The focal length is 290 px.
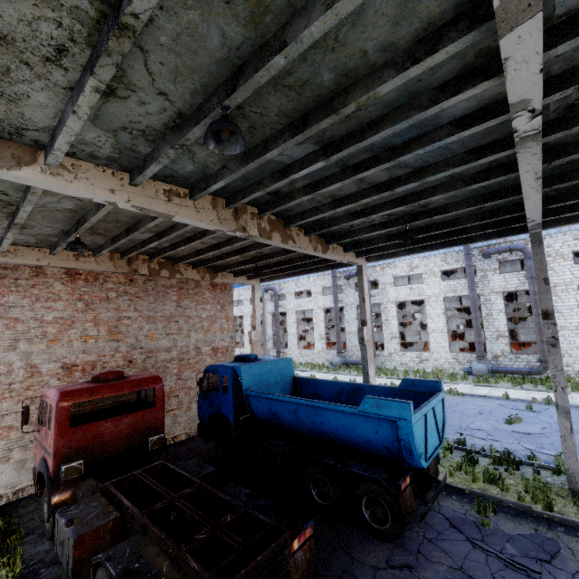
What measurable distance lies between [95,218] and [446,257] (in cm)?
2790

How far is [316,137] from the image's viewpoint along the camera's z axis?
509 cm

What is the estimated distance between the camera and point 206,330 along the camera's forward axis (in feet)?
50.3

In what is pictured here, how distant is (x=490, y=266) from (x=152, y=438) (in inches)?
1082

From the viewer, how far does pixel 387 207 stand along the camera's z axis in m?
7.87

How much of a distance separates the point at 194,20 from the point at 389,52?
7.33 ft

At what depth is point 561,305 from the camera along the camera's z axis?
71.4ft

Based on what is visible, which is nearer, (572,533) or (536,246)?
(572,533)

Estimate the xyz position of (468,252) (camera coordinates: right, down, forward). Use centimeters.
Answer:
(1534, -315, 2486)

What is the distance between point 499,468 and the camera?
31.9ft

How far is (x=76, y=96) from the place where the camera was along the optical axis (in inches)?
135

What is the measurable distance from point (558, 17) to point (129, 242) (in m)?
11.6

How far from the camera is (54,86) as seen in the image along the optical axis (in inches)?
137

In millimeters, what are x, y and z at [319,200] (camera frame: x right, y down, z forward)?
(824, -2424, 7875)

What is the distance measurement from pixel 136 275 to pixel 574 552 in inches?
626

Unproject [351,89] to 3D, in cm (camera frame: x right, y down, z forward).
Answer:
(84, -271, 391)

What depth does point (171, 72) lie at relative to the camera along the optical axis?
3.46 m

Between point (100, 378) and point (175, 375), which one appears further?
point (175, 375)

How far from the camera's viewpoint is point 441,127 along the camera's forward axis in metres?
5.11

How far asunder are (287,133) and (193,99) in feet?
4.80

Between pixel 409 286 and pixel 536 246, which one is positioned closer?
pixel 536 246

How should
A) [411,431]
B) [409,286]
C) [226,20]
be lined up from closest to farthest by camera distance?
[226,20] < [411,431] < [409,286]

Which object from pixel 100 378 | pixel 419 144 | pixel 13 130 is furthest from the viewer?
pixel 100 378
